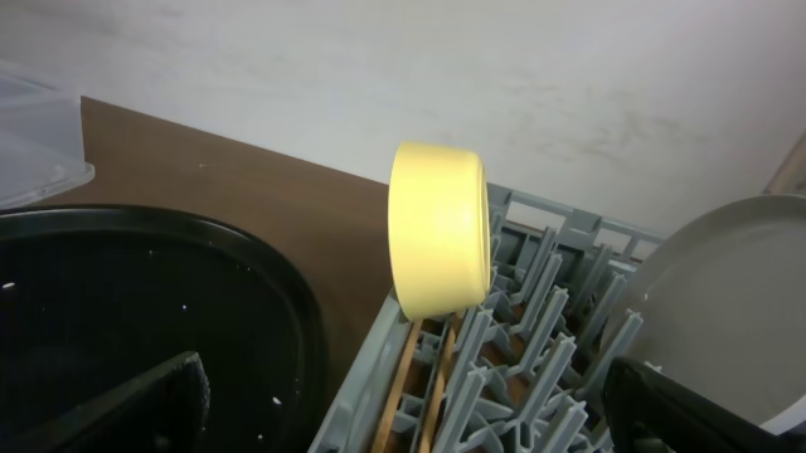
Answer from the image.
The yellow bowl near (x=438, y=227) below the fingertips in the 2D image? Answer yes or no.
No
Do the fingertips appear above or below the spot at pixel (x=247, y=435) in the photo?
Above
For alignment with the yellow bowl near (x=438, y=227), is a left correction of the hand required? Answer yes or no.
No
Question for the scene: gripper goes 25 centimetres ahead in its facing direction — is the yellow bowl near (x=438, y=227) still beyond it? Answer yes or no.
No
